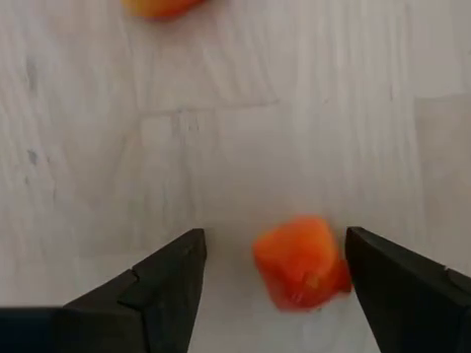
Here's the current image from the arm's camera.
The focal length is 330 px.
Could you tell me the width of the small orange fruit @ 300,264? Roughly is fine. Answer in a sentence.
The small orange fruit @ 300,264 is roughly 23 millimetres across.
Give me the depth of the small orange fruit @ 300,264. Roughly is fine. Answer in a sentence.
The depth of the small orange fruit @ 300,264 is 93 millimetres.
